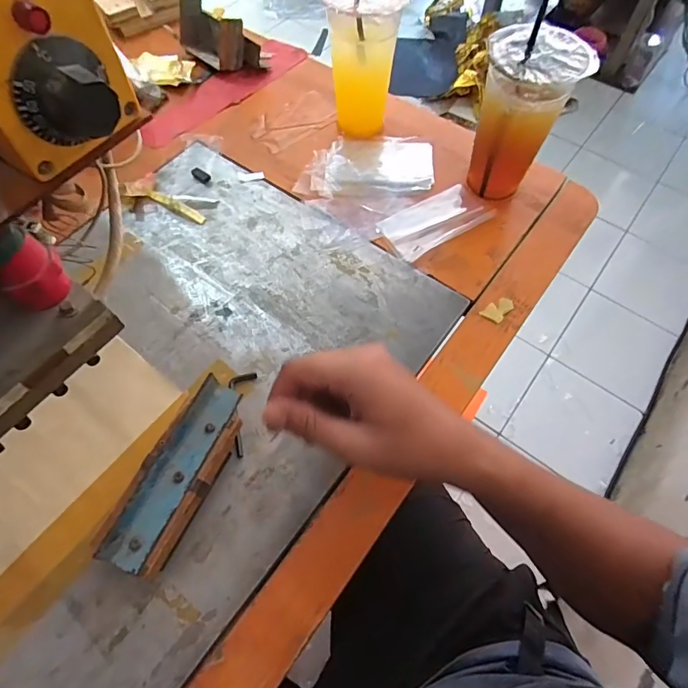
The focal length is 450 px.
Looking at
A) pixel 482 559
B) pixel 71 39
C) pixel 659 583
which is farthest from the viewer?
pixel 482 559

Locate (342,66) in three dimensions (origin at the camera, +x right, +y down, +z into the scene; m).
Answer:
(-0.001, -0.317, 0.509)

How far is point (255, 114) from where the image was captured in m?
0.59

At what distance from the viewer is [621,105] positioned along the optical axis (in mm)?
2023

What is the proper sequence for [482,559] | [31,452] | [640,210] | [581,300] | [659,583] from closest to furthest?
[659,583], [31,452], [482,559], [581,300], [640,210]

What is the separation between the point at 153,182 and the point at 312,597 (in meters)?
0.47

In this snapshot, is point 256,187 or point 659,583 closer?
point 659,583

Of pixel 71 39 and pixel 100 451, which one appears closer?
pixel 71 39

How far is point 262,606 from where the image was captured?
1.085ft

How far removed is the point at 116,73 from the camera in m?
0.23

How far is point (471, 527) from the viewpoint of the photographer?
1.630 feet

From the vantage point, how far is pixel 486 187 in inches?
19.89

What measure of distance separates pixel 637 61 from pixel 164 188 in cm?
244.0

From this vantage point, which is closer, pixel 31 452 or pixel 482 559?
pixel 31 452

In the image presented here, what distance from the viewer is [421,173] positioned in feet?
1.76

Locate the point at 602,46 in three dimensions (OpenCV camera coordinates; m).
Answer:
(1.233, -1.419, 2.127)

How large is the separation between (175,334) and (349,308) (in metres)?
0.17

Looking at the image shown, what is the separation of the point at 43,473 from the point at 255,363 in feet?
0.66

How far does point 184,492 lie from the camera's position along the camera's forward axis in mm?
333

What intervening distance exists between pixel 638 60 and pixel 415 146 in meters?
2.20

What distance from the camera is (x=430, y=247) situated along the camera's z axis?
48.2 centimetres

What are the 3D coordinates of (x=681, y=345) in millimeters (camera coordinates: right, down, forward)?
(1010, 6, 1336)

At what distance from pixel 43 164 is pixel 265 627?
32.7 cm
